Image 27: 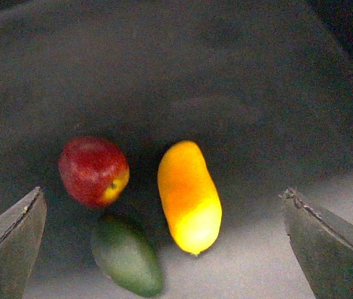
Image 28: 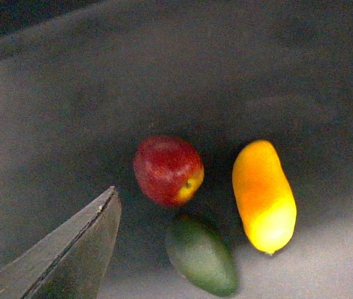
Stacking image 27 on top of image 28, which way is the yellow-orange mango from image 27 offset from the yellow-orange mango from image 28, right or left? left
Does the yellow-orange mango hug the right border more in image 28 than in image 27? yes
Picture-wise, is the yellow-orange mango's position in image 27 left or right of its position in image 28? left
